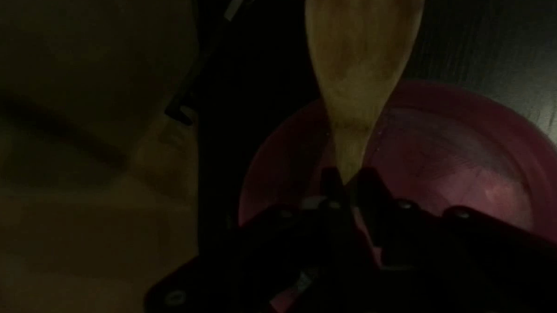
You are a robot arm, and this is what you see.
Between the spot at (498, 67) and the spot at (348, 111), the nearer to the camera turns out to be the spot at (348, 111).
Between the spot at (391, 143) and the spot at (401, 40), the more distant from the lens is the spot at (391, 143).
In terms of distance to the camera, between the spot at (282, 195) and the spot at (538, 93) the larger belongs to the spot at (538, 93).
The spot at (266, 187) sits 22 centimeters from the camera.
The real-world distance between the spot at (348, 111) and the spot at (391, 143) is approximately 5 centimeters.
